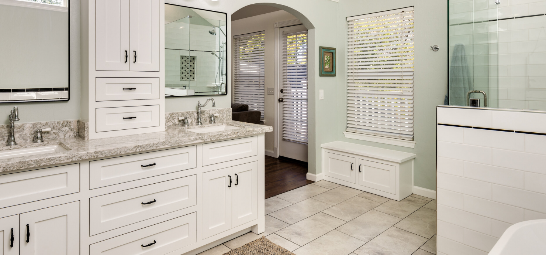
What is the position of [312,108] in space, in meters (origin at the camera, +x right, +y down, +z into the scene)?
(0.51, -0.24, 4.16)

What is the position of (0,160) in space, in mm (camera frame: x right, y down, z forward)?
(-1303, 158, 1552)

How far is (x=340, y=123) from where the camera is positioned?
447 cm

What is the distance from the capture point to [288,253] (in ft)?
7.98

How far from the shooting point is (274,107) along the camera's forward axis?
5.53 m

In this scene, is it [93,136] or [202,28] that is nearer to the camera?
[93,136]

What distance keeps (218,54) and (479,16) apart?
6.85 ft

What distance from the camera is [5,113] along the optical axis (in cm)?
201

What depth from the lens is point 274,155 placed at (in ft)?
18.5

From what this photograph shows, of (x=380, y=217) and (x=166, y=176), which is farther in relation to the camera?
(x=380, y=217)

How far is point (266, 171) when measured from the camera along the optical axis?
187 inches

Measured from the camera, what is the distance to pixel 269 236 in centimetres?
272

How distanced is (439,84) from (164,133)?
2.87m

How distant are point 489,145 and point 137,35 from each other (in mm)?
2437

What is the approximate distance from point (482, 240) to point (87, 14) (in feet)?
9.54

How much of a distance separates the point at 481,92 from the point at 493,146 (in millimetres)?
345

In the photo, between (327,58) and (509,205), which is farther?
(327,58)

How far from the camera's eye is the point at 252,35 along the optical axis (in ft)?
19.0

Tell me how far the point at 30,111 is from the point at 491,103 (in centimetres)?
292

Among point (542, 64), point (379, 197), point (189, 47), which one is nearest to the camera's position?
point (542, 64)

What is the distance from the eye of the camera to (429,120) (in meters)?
3.61

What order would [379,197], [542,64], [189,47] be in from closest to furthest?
[542,64]
[189,47]
[379,197]

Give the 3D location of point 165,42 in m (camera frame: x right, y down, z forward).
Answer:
(-0.91, -0.71, 2.73)
